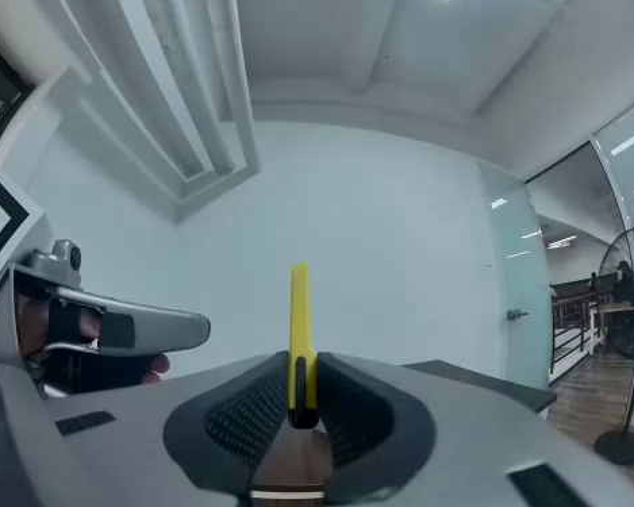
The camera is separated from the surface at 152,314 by 107 millimeters.
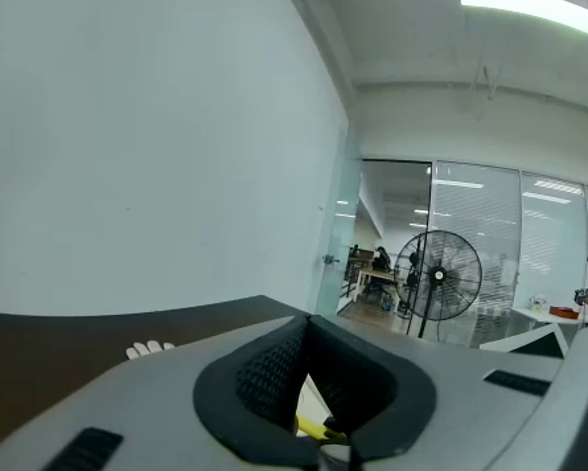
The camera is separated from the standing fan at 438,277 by 1736 millimeters.
